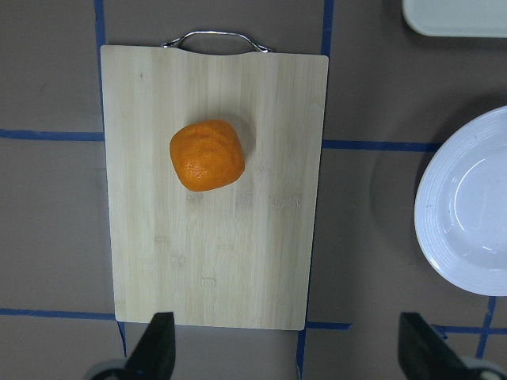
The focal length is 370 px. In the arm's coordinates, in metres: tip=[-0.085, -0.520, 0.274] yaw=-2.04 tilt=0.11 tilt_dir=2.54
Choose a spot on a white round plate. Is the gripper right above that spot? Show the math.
White round plate: pixel (460, 214)
Spot straight below the gripper: (270, 189)
Gap right in the image ≈ 0.221 m
Gap up in the image ≈ -0.035 m
Image right, in the arm's axes = (cos(yaw), sin(yaw)) = (cos(-2.04), sin(-2.04)) = (-0.452, -0.892)
Image up, in the arm's axes = (-sin(yaw), cos(yaw)) = (0.892, -0.452)
Move = gap right × image right + gap up × image up = 0.221 × (-0.452, -0.892) + (-0.035) × (0.892, -0.452) = (-0.131, -0.181) m
Target = tip + move = (-0.085, -0.520) + (-0.131, -0.181) = (-0.216, -0.701) m
Length of the move = √((-0.131)² + (-0.181)²) = 0.223 m
Lined up (within 0.02 m)? 0.223 ≥ 0.02, so no
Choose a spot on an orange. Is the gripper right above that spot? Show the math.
Orange: pixel (204, 148)
Spot straight below the gripper: (270, 189)
Gap right in the image ≈ -0.063 m
Gap up in the image ≈ 0.056 m
Image right, in the arm's axes = (cos(yaw), sin(yaw)) = (cos(-2.04), sin(-2.04)) = (-0.452, -0.892)
Image up, in the arm's axes = (-sin(yaw), cos(yaw)) = (0.892, -0.452)
Move = gap right × image right + gap up × image up = -0.063 × (-0.452, -0.892) + 0.056 × (0.892, -0.452) = (0.078, 0.031) m
Target = tip + move = (-0.085, -0.520) + (0.078, 0.031) = (-0.007, -0.489) m
Length of the move = √(0.078² + 0.031²) = 0.084 m
Lined up (within 0.02 m)? 0.084 ≥ 0.02, so no
